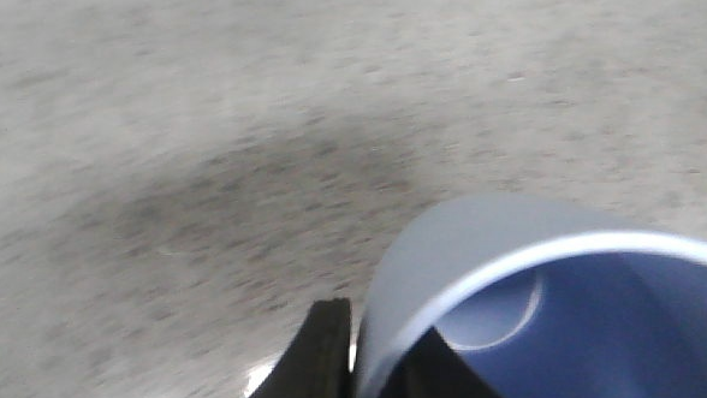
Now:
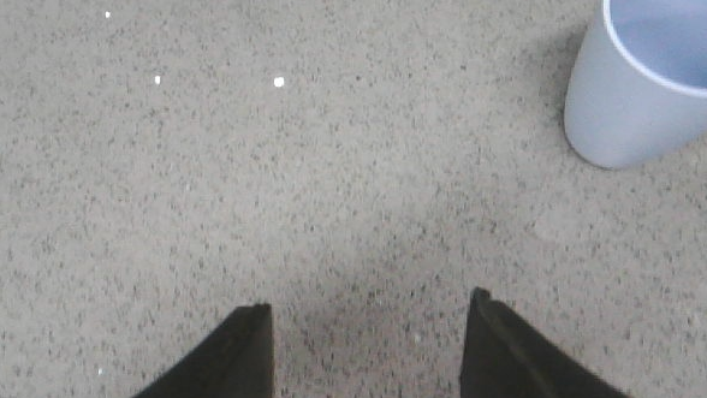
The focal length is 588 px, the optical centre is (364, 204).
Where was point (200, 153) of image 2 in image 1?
[114, 163]
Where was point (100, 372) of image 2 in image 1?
out of view
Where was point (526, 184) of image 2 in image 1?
hidden
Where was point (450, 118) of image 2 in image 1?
[487, 153]
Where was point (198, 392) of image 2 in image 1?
on the gripper
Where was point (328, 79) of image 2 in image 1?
[324, 66]
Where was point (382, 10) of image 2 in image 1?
out of view
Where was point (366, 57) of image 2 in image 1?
[381, 37]
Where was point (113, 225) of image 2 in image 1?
out of view
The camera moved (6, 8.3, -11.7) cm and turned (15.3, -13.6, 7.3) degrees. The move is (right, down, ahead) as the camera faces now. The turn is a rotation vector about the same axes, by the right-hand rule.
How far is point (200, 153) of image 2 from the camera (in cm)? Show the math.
In image 1: (114, 163)
Lens distortion: small
With the camera's turn undone = (114, 163) rotated by (-15.3, 13.6, -7.3) degrees = (270, 342)
Disparity in y = 342 − 153 = 189 px
Pixels from centre = 342 − 204 = 138 px
Depth = (focal length × move down − pixels from centre × move ahead) / disparity = (588 × 8.3 − 138 × (-11.7)) / 189 = (4880.4 − (-1614.6)) / 189 = 6495 / 189 = 34.4 cm
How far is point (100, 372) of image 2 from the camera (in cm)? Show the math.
In image 1: out of view, so can't triangulate
Estimated depth ≈ 30.5 cm
